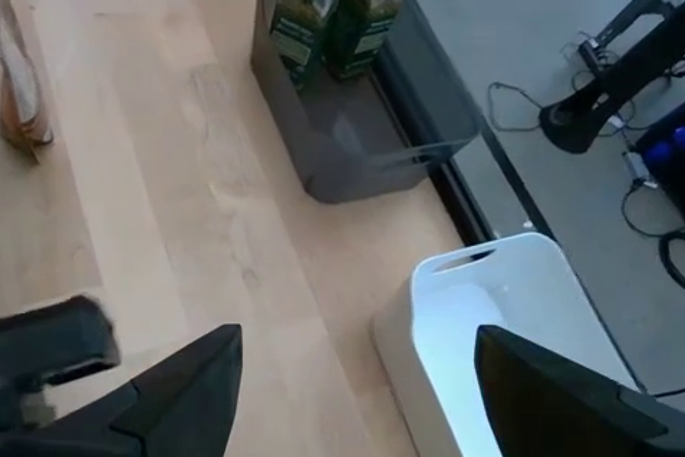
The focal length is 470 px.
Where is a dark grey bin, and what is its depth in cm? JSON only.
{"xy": [358, 163], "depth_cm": 34.2}
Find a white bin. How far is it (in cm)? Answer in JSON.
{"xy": [514, 289], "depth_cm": 37.6}
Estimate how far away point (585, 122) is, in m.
1.913
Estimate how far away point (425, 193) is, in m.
0.433
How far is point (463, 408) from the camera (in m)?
0.351
